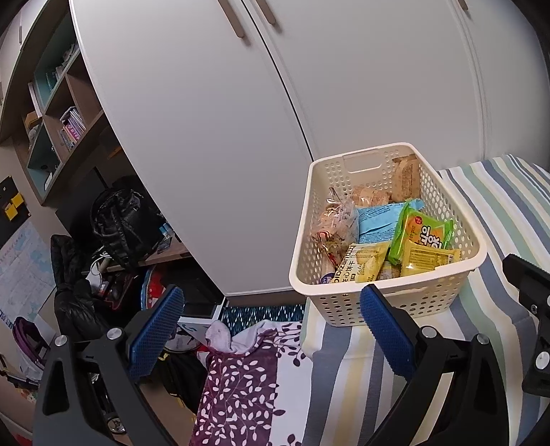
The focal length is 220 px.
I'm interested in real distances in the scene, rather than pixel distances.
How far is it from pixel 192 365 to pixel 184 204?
796 mm

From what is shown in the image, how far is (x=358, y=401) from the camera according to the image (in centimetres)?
13.7

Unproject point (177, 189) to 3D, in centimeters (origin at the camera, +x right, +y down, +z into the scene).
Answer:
(-26.8, -9.2, 56.0)

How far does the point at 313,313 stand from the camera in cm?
28.8

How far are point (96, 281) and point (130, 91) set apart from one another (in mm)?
1064

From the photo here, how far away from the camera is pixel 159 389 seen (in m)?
0.925

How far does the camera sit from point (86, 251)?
122.9cm

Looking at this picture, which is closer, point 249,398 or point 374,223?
point 374,223

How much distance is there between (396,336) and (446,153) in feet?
1.682

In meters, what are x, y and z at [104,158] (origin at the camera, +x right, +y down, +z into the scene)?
(-0.978, -0.377, 0.949)

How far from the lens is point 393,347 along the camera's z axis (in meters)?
0.070

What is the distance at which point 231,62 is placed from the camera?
351 mm

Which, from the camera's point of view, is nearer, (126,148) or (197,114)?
(197,114)

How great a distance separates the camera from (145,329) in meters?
0.068

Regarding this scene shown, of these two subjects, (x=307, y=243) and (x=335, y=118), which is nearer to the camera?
(x=307, y=243)

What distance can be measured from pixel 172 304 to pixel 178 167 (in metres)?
0.501

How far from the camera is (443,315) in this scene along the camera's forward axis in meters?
0.184

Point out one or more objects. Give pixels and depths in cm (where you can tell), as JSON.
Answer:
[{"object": "yellow biscuit pack", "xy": [362, 263], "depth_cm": 22.4}, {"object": "cream perforated basket", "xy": [397, 302]}, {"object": "black backpack", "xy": [125, 223], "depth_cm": 75.7}, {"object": "purple leaf-patterned cloth", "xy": [244, 388], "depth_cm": 56.8}]
